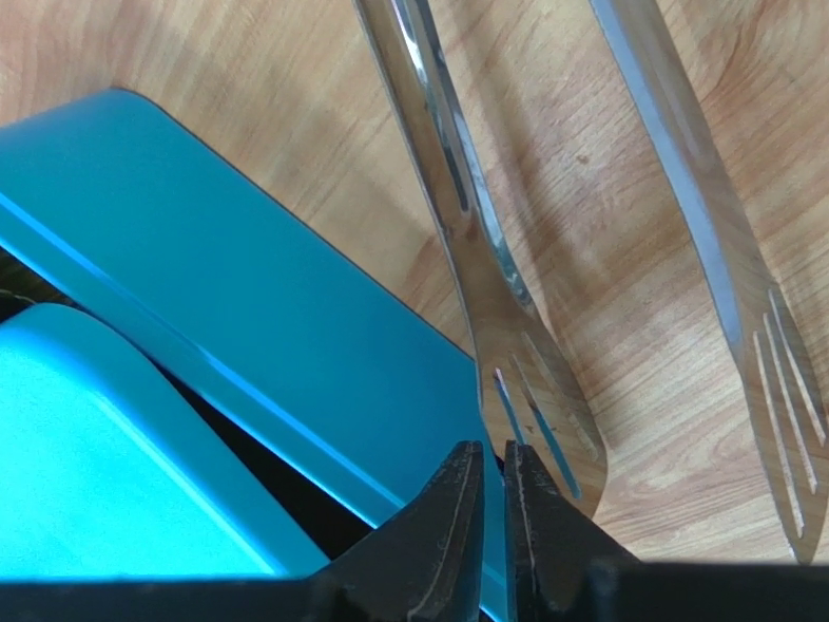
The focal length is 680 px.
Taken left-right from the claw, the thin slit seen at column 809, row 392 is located 7.1 cm right.
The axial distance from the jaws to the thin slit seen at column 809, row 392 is 1.2 cm.
